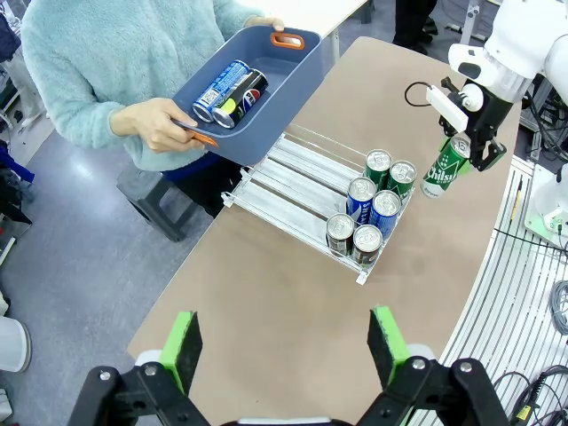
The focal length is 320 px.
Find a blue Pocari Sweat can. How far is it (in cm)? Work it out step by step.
Location: (361, 186)
Opposite edges: (347, 197), (371, 202)
Apparent size = sqrt((371 - 347)^2 + (202 - 197)^2) = 25 px
Physical size: about 4.4 cm
Depth = focal length * physical size / apparent size = 320 * 4.4 / 25 = 56.3 cm
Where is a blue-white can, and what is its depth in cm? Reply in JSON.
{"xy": [385, 209], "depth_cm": 55.1}
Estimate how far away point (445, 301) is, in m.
0.596
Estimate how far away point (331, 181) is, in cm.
74.5
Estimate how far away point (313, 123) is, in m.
0.828
